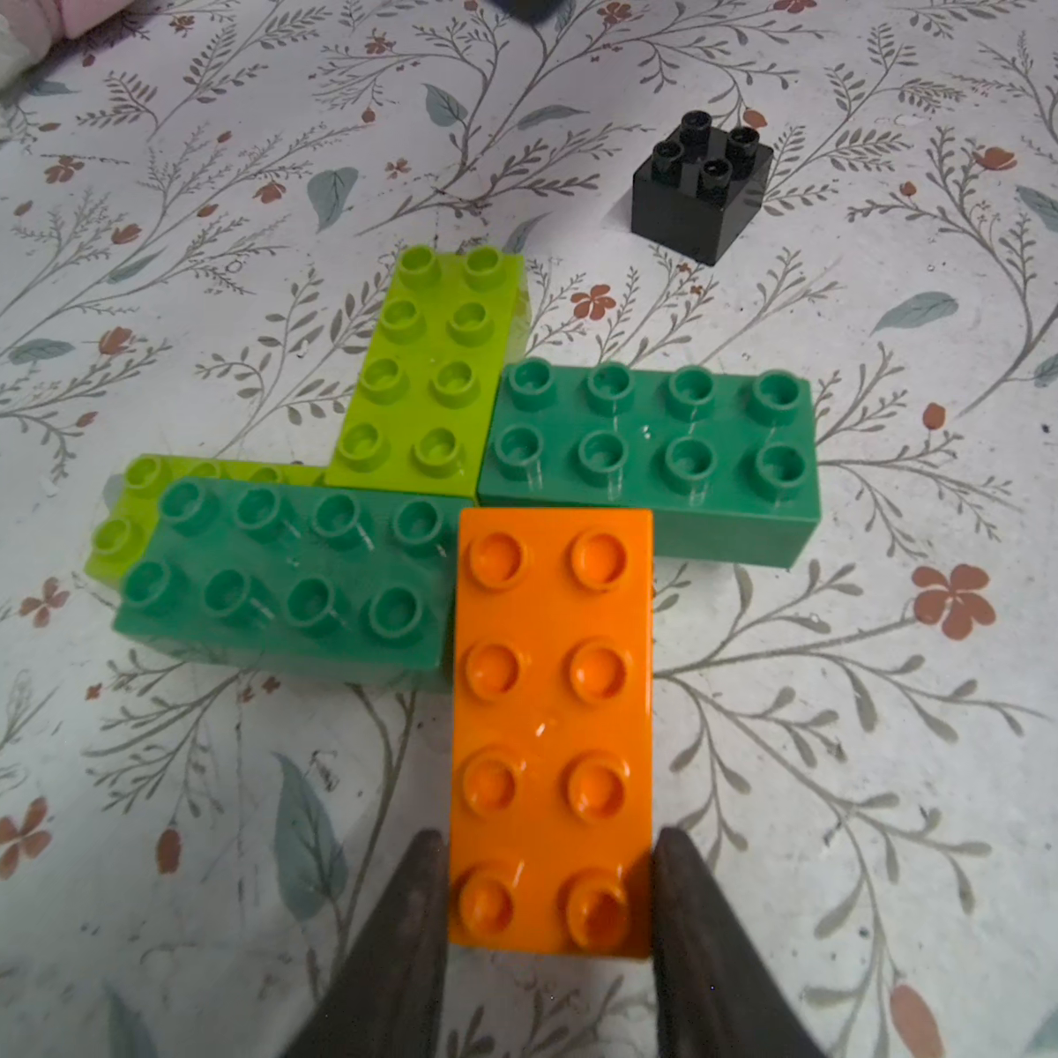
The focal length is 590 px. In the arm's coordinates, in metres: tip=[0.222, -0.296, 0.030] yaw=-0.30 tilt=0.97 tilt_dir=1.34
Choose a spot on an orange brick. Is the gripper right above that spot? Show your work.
Orange brick: pixel (549, 698)
Going straight down, the gripper lands at: (560, 857)
Gap right in the picture ≈ 0.000 m
Gap up in the picture ≈ 0.019 m
Picture right, in the arm's axes = (cos(yaw), sin(yaw)) = (cos(-0.30), sin(-0.30)) = (0.955, -0.296)
Picture up, in the arm's axes = (-sin(yaw), cos(yaw)) = (0.296, 0.955)
Move = gap right * picture right + gap up * picture up = 0.000 * (0.955, -0.296) + 0.019 * (0.296, 0.955) = (0.006, 0.018) m
New position = tip + move = (0.222, -0.296) + (0.006, 0.018) = (0.228, -0.278) m
Distance to move = sqrt(0.006^2 + 0.018^2) = 0.019 m
Lined up (within 0.02 m)? 0.019 < 0.02, so yes
